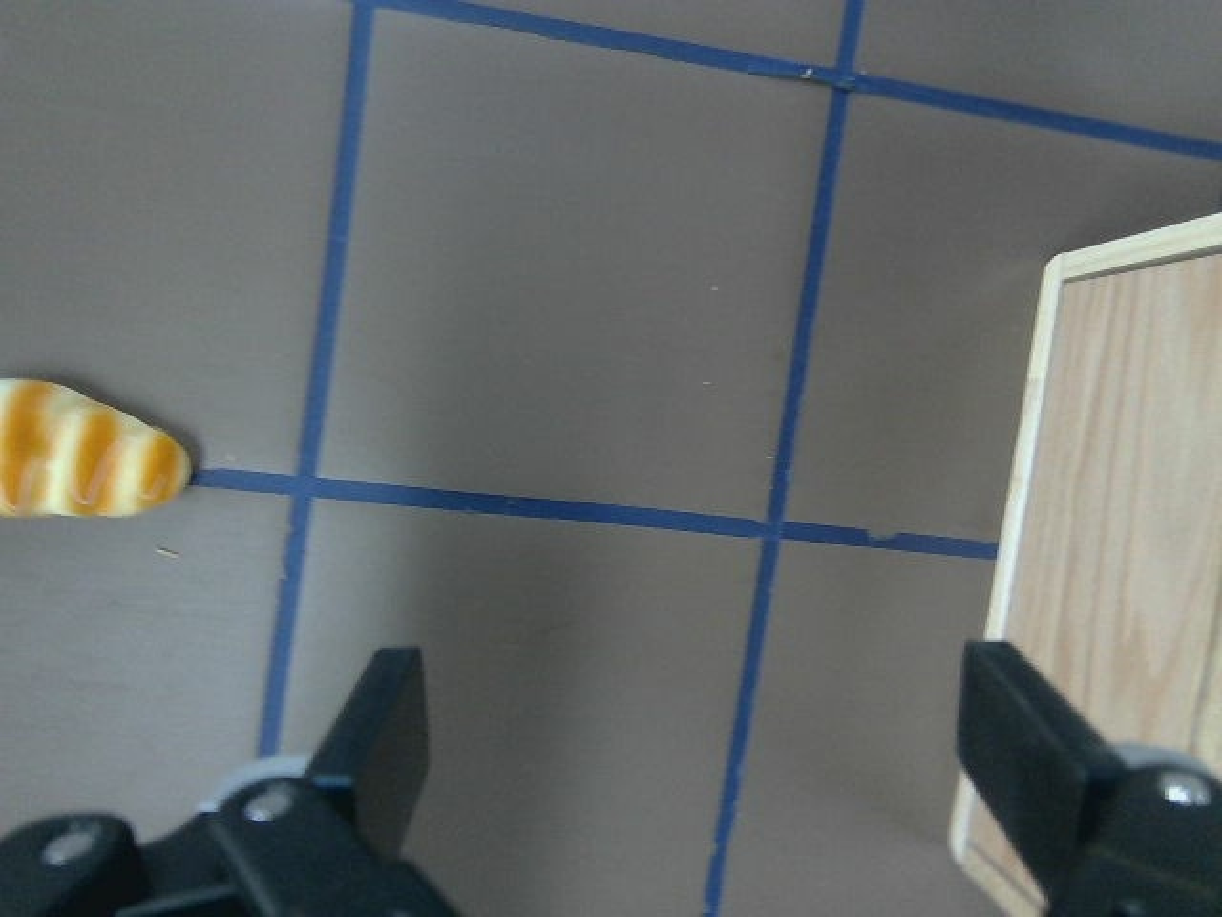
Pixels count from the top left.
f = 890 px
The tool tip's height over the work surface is thirty centimetres.
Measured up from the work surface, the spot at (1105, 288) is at five centimetres.
